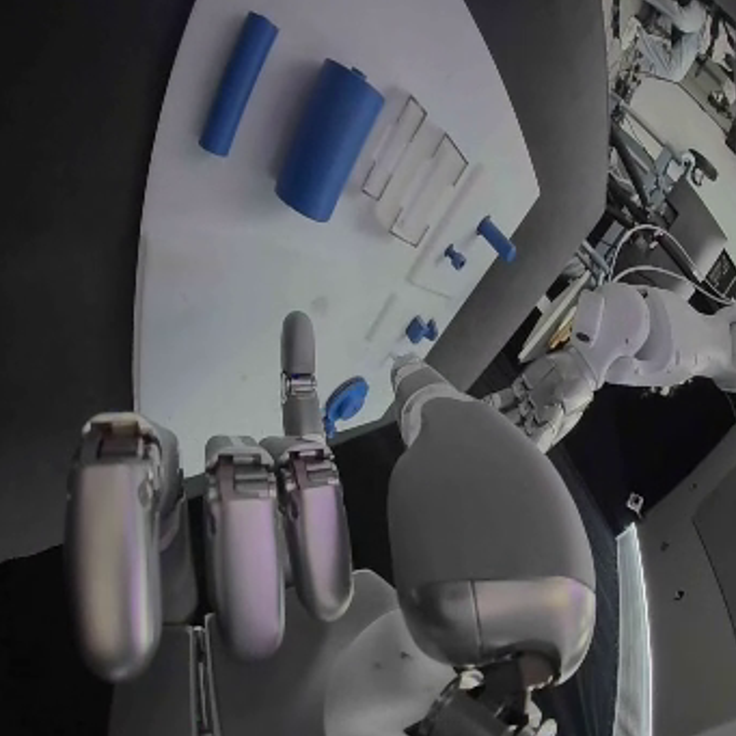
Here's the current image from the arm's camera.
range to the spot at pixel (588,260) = 123.5 cm
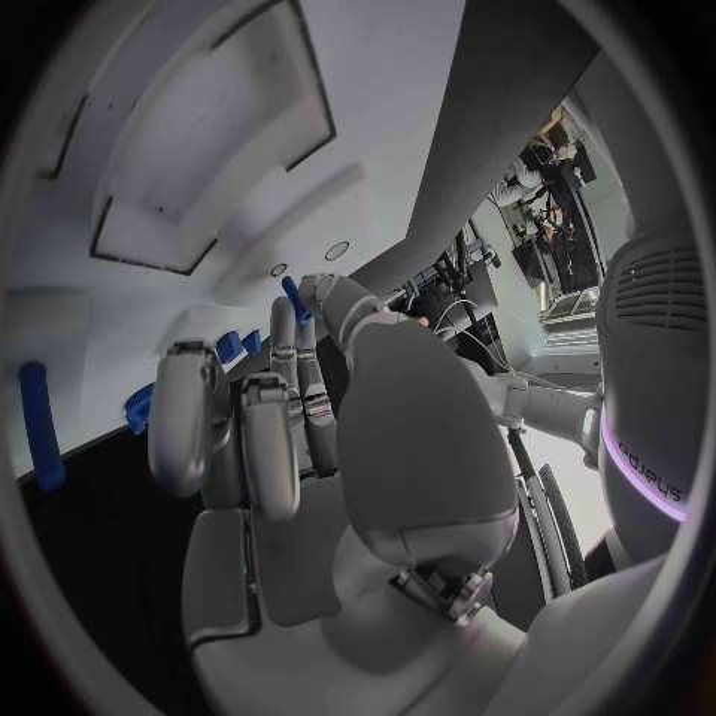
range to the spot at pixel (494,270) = 229.5 cm
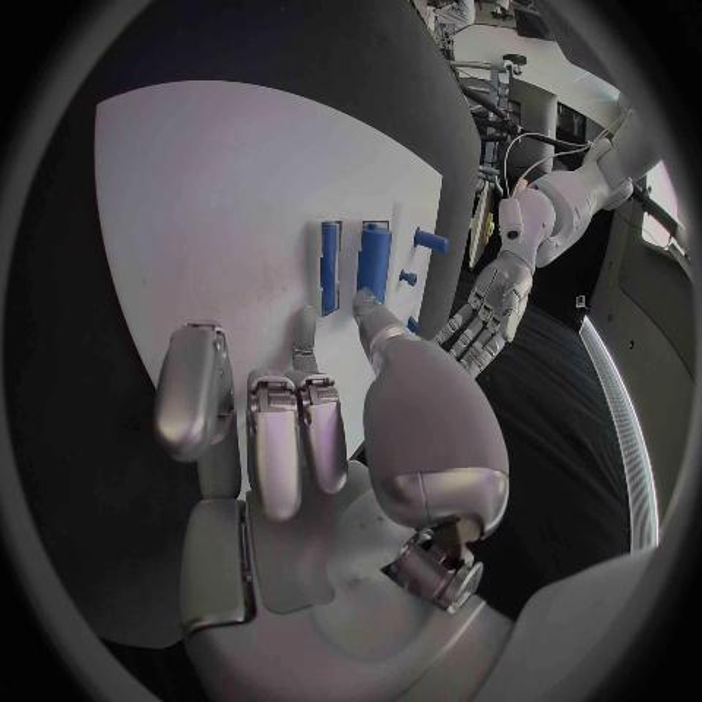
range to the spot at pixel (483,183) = 109.7 cm
